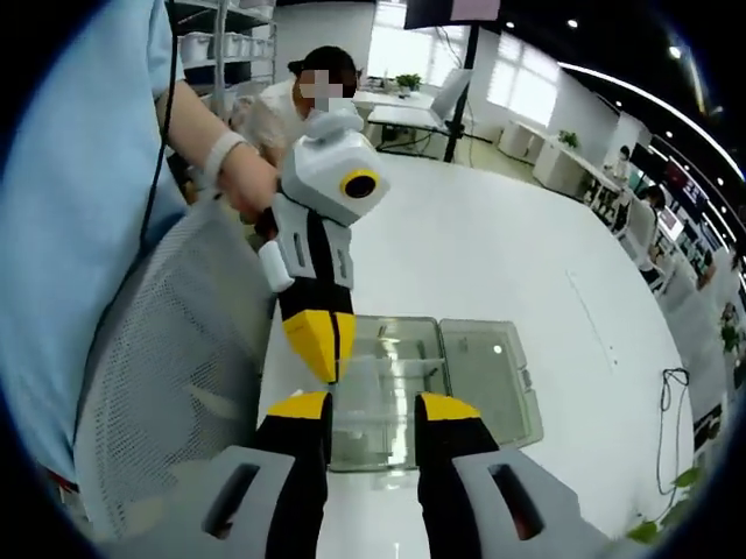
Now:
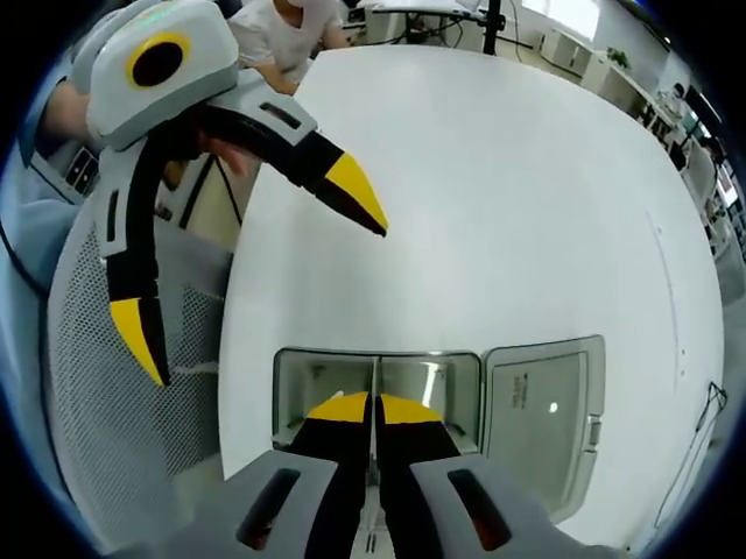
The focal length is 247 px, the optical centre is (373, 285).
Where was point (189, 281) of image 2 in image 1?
[253, 288]
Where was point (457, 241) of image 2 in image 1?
[419, 283]
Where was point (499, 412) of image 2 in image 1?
[452, 356]
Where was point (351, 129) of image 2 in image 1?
hidden
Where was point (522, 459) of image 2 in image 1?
[476, 388]
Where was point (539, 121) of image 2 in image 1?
[475, 214]
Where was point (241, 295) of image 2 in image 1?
hidden
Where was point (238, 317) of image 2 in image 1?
hidden
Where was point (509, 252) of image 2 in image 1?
[449, 289]
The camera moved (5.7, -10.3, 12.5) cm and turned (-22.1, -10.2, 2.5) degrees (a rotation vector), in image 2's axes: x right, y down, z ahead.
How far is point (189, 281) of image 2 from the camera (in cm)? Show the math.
Match in image 1: (253, 288)
Lens distortion: too large to triangulate
Depth by eye ≈ 17.4 cm
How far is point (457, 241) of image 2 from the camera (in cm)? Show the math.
Match in image 1: (419, 283)
Lens distortion: small
With the camera's turn undone = (419, 283) rotated by (22.1, 10.2, -2.5) degrees = (471, 176)
Parallax in y = 176 - 241 = -65 px
Pixels from centre = 176 - 285 = -109 px
Depth = (focal length × move down - pixels from centre × move ahead) / parallax = (247 × (-10.3) - (-109) × 12.5) / (-65) = (-2544.1 - (-1362.5)) / (-65) = -1181.6 / (-65) = 18.2 cm
